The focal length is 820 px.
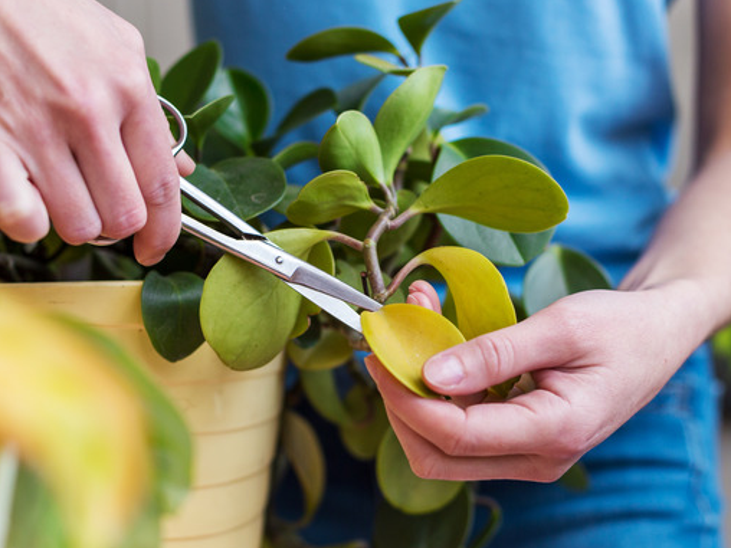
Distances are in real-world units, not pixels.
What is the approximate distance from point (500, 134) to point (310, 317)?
0.30 m

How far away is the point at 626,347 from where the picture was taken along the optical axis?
0.37 m

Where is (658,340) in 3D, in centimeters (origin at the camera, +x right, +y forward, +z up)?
(14, 40, -3)

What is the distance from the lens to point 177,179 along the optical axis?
1.01ft

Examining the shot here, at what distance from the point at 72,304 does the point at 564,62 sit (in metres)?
0.45

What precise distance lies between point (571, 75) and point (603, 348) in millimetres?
343

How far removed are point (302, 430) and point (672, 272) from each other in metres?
0.24

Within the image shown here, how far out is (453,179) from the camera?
339 millimetres

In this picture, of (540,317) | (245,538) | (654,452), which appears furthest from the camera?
(654,452)

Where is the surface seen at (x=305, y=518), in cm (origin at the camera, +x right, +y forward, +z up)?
(-4, 50, -15)

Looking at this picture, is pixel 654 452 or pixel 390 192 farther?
pixel 654 452

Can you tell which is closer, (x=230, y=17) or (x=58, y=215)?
(x=58, y=215)

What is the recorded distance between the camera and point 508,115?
0.63 meters

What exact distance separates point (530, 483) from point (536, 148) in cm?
25

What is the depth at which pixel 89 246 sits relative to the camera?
40 cm

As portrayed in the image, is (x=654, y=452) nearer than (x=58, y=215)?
No

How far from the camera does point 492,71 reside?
63 cm

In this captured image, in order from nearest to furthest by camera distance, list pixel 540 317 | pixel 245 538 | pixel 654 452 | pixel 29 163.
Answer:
pixel 29 163 → pixel 540 317 → pixel 245 538 → pixel 654 452

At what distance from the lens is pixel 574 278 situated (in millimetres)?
440

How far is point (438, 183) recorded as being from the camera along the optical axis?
1.13 feet

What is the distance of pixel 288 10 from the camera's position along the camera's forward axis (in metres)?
0.61

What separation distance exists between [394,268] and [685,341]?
0.16 m

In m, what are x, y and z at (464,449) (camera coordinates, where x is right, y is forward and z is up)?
(0.04, 0.31, -0.07)
